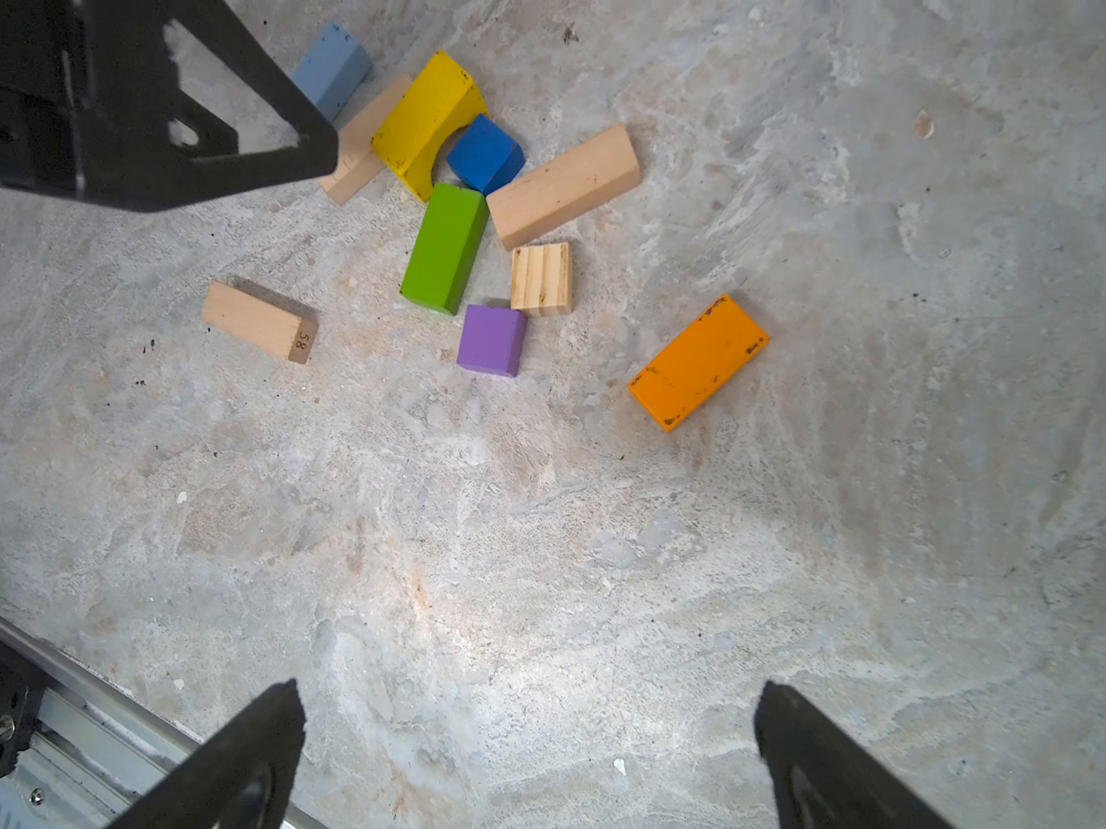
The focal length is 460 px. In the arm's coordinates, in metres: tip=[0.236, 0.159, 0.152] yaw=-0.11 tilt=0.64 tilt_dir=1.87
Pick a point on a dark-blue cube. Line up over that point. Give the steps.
Dark-blue cube: at (488, 159)
Where the gripper would land: (603, 590)
Offset right in the image ≈ -0.052 m
Offset up in the image ≈ 0.209 m
Image right, in the arm's axes = (cos(yaw), sin(yaw)) = (cos(-0.11), sin(-0.11)) = (0.994, -0.110)
Image up, in the arm's axes = (-sin(yaw), cos(yaw)) = (0.110, 0.994)
Move = offset right × image right + offset up × image up = -0.052 × (0.994, -0.110) + 0.209 × (0.110, 0.994) = (-0.029, 0.213) m
Goal = tip + move = (0.236, 0.159) + (-0.029, 0.213) = (0.207, 0.372) m
Length of the move = √((-0.029)² + 0.213²) = 0.215 m
Lined up already (within 0.02 m)? 0.215 ≥ 0.02, so no
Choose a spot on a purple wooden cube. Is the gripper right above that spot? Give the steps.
Purple wooden cube: at (492, 326)
Where the gripper would land: (603, 590)
Offset right in the image ≈ -0.052 m
Offset up in the image ≈ 0.125 m
Image right, in the arm's axes = (cos(yaw), sin(yaw)) = (cos(-0.11), sin(-0.11)) = (0.994, -0.110)
Image up, in the arm's axes = (-sin(yaw), cos(yaw)) = (0.110, 0.994)
Move = offset right × image right + offset up × image up = -0.052 × (0.994, -0.110) + 0.125 × (0.110, 0.994) = (-0.038, 0.130) m
Goal = tip + move = (0.236, 0.159) + (-0.038, 0.130) = (0.198, 0.289) m
Length of the move = √((-0.038)² + 0.130²) = 0.135 m
Lined up (within 0.02 m)? 0.135 ≥ 0.02, so no
